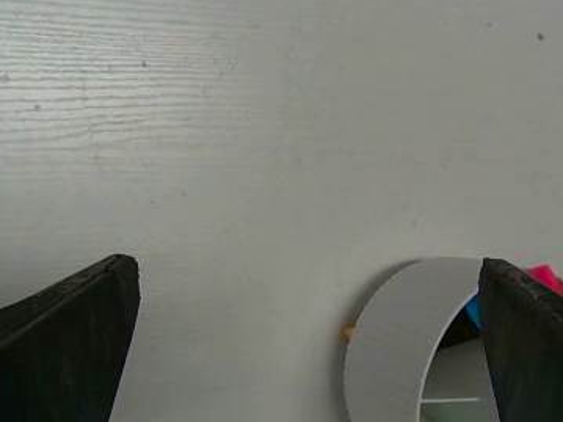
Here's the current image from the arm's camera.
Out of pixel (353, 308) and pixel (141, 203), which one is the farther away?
Pixel (353, 308) is further.
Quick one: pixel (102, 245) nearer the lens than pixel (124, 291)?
no
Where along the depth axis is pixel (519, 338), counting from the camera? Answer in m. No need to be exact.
Depth: 0.11 metres.
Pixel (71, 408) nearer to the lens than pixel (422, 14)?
yes
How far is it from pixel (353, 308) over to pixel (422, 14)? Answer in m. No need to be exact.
~0.20 metres
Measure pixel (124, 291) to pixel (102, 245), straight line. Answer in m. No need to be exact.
Best guess: 0.19 metres.
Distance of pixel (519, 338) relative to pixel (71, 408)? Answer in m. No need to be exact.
0.08 metres
